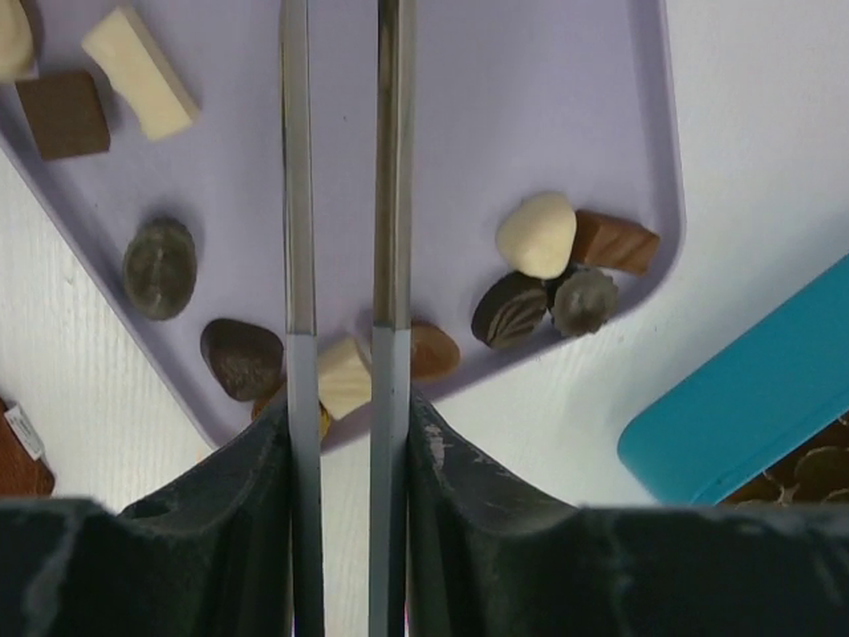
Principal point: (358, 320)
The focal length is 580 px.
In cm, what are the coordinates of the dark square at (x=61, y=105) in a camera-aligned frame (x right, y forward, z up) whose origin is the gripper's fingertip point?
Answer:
(-8.5, 1.8, 8.2)
